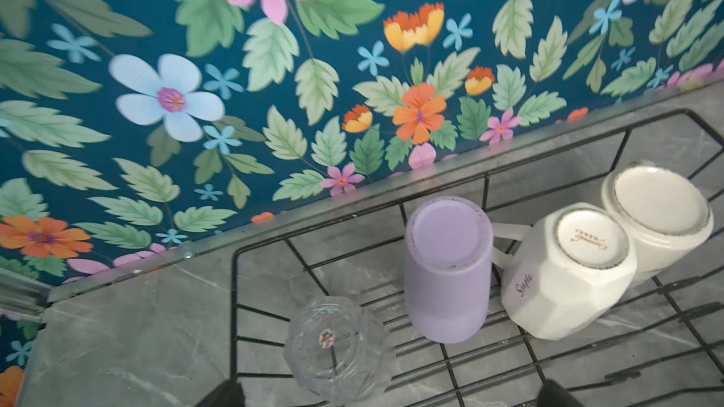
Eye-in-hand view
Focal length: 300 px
After a left-right mirror of this image, would the wallpaper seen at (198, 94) sit in the left or right half?
right
If the image is given a quarter turn clockwise, would the wallpaper end up above or below the white mug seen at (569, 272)?
above
If you scatter-plot the objects' pixel coordinates on matplotlib's default y-up axes without inverting them, which of the white mug or the wallpaper is plotted higher?
the white mug
Reading the picture downward from its upper edge, which comes last, the wallpaper or the lilac tumbler?
the lilac tumbler
Numbering them 1 and 2 from the left in this photo, which gets number 1, the white mug or the lilac tumbler?
the lilac tumbler
